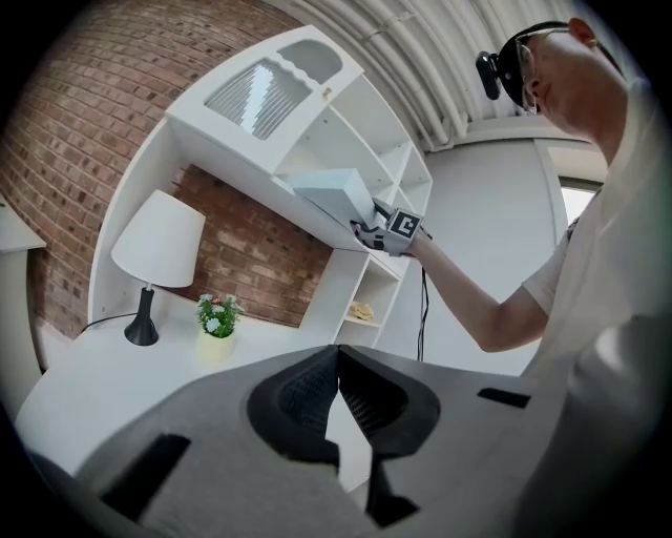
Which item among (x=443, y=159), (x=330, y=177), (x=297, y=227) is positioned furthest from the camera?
(x=443, y=159)

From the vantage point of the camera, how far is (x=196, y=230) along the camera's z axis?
28.4 centimetres

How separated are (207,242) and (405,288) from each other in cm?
114.3

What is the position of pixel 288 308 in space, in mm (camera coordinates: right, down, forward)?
(-245, 194, 749)

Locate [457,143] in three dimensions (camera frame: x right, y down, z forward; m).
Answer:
(1.112, -1.175, 1.030)

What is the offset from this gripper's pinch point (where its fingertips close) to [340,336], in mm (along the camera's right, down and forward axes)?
(7, 331, 745)

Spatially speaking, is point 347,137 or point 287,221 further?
point 287,221

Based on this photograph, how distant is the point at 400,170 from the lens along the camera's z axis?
608 mm

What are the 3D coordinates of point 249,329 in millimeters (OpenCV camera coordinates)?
(-356, 243, 565)

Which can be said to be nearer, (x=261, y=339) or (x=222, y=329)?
(x=222, y=329)

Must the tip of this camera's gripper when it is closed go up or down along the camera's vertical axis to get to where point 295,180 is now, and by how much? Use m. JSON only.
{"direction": "up", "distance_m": 0.282}

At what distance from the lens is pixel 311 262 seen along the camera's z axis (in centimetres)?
78.0

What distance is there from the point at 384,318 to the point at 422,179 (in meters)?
0.845

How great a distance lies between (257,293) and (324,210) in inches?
18.82

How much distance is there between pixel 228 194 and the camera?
50.1 centimetres

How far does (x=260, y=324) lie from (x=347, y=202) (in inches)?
22.33

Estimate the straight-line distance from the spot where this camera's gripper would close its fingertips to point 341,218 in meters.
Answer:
0.356

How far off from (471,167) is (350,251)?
1.360m

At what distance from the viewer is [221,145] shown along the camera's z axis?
236 millimetres

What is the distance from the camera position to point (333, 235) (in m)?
0.564

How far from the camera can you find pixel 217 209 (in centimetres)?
49.2

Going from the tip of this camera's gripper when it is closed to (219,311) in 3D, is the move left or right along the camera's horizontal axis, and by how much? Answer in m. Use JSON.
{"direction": "left", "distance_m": 0.329}

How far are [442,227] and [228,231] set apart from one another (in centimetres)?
128.9

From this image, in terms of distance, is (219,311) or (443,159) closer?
(219,311)

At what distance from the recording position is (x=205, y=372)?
0.289 meters

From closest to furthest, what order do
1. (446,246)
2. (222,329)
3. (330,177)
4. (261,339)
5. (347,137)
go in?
(330,177) → (222,329) → (347,137) → (261,339) → (446,246)

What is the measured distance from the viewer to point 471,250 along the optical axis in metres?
0.820
